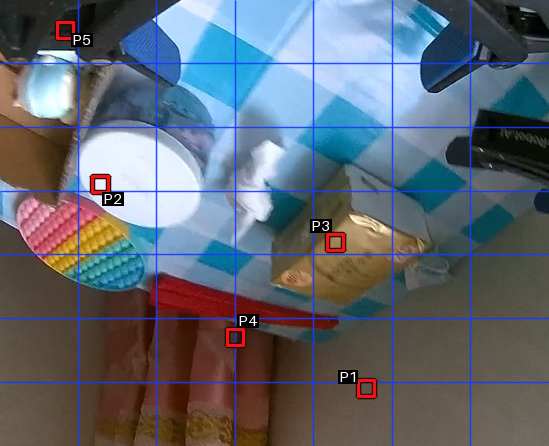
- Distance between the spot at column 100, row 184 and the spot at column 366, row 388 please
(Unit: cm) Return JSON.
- {"result_cm": 46.1}
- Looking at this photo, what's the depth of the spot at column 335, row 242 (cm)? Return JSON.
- {"result_cm": 32.8}
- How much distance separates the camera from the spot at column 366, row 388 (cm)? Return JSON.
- {"result_cm": 52.0}
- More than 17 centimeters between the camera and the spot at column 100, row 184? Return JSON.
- {"result": true}
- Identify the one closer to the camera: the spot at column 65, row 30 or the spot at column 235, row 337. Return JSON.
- {"result": "spot at column 65, row 30"}
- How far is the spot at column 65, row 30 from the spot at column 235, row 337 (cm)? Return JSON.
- {"result_cm": 66.1}
